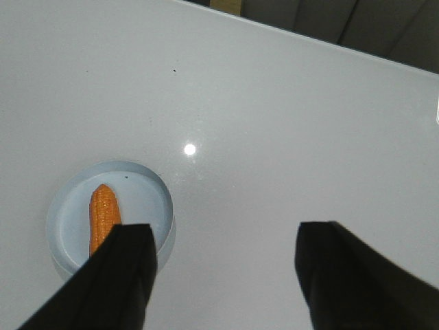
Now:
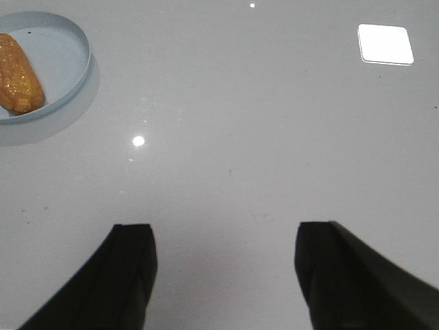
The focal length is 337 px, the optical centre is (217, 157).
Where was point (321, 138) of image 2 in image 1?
out of view
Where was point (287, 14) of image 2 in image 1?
[358, 215]
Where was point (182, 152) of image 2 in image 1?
out of view
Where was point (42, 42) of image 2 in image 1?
[134, 192]
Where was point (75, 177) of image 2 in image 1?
out of view
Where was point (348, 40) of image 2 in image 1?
[410, 264]
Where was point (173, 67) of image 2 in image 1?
[238, 251]
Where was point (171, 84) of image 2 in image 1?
[233, 272]
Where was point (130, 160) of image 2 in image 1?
out of view
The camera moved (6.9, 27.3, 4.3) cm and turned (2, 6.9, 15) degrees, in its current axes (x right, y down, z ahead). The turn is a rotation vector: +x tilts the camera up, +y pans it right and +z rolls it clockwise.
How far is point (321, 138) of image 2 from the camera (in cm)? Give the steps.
In image 1: out of view, so can't triangulate
Depth by eye: about 40.7 cm
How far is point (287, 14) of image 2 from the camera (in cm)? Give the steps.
In image 1: (358, 215)
Lens distortion: small
Corrected for the turn = (358, 215) rotated by (-2, -6.9, -15) degrees = (324, 192)
Shift in y = 192 - 14 = 178 px
Pixels from centre = 192 - 157 = 35 px
Depth = (focal length * move down - pixels from centre * move ahead) / shift = (337 * 27.3 - 35 * 4.3) / 178 = (9200.1 - 150.5) / 178 = 9049.6 / 178 = 50.8 cm
